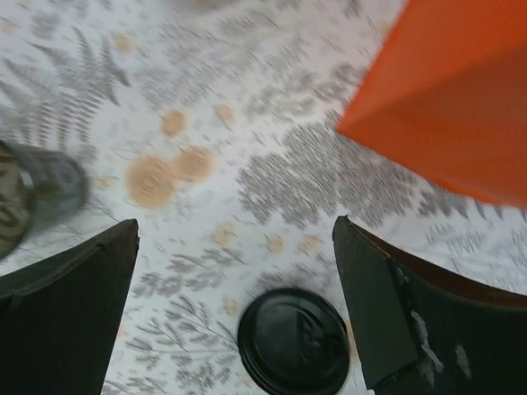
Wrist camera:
The z-distance from the camera to the lid at (x=291, y=338) is 29.2 centimetres.
The distance between the camera and the cup at (x=13, y=189) comes out to 22.2 centimetres.
The side offset from the fingertips to the cup at (x=13, y=189) works out to 14.1 centimetres left.
In the photo, the lid at (x=291, y=338) is found to the right of the gripper.
